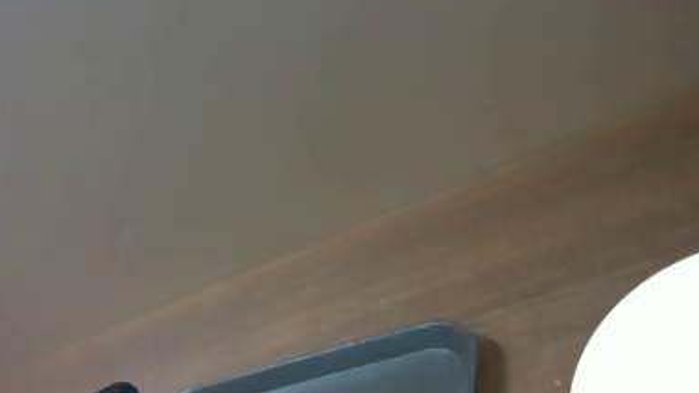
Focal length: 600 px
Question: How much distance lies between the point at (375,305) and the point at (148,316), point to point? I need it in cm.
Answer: It comes to 34.8 centimeters.

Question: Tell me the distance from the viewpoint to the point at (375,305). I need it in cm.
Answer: The point at (375,305) sits about 49.3 centimeters away.

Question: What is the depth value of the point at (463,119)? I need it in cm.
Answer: Its depth is about 59.4 centimeters.

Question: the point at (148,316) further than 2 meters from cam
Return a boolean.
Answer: False

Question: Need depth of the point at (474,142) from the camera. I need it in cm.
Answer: The depth is 60.4 centimeters.

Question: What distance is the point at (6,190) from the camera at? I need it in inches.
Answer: 27.9 inches, roughly.

